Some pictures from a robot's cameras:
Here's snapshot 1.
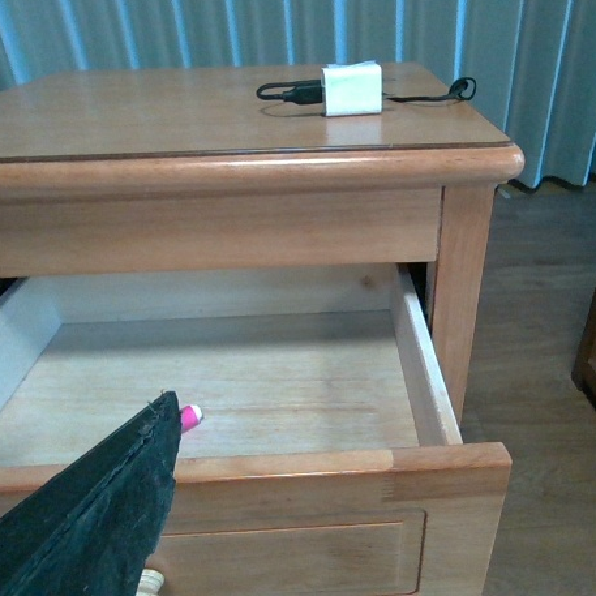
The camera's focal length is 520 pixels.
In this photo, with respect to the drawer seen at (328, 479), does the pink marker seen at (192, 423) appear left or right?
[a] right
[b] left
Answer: b
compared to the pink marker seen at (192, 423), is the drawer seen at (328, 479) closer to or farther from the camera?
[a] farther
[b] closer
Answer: b
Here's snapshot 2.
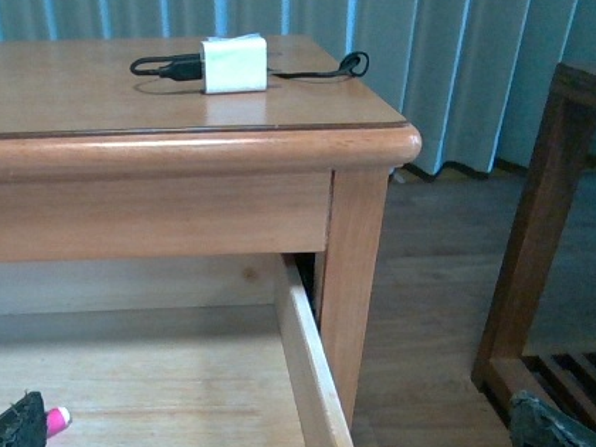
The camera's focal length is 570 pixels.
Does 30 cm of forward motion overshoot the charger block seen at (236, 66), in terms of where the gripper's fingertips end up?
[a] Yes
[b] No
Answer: b
